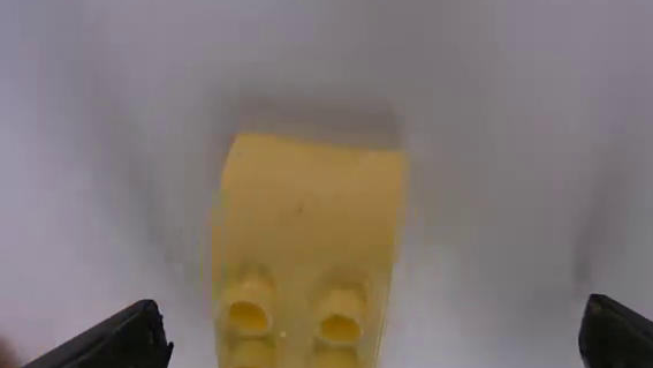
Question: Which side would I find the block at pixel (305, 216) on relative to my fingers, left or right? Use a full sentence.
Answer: Horizontally, the block at pixel (305, 216) is offset from the gripper to the left.

